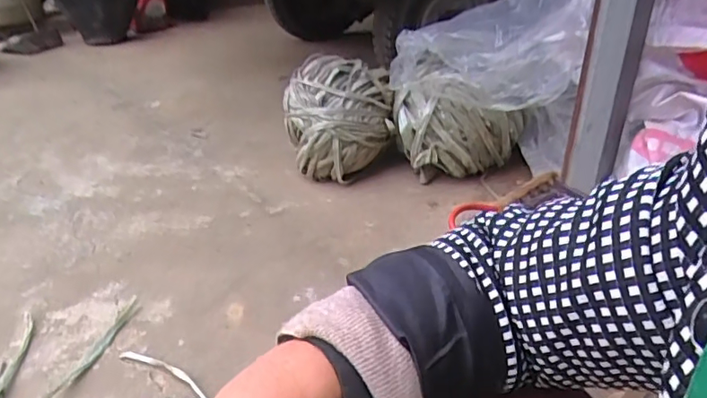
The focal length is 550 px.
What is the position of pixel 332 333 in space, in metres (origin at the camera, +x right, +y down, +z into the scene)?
(-0.011, 0.068, 0.278)

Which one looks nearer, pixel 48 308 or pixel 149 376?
pixel 149 376

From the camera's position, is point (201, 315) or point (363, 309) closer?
point (363, 309)

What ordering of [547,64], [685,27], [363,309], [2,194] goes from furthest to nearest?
[2,194] > [547,64] > [685,27] > [363,309]

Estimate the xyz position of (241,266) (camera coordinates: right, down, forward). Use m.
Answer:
(-0.252, 0.153, 1.254)

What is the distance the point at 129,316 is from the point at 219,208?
1.566ft

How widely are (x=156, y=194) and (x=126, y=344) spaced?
653mm

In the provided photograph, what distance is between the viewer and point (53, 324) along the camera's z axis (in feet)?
3.611

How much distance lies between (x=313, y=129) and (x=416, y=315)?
131.4 centimetres

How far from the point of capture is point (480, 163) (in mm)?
1542

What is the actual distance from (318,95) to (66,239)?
0.756 m

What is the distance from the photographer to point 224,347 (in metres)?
1.035

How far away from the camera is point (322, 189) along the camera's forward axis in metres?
1.566

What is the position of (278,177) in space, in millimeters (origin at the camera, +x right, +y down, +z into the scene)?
(-225, -63, 1663)

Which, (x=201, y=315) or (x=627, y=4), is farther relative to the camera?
(x=201, y=315)

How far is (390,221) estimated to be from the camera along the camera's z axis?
148.7cm

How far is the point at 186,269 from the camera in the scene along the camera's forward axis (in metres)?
1.260

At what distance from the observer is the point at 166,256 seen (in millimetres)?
1302

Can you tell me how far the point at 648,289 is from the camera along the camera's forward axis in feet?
0.765

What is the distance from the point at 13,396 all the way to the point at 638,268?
1022 mm

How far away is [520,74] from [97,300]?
1.044 m

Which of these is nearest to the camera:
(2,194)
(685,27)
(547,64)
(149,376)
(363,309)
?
(363,309)

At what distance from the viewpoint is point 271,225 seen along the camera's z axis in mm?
1441
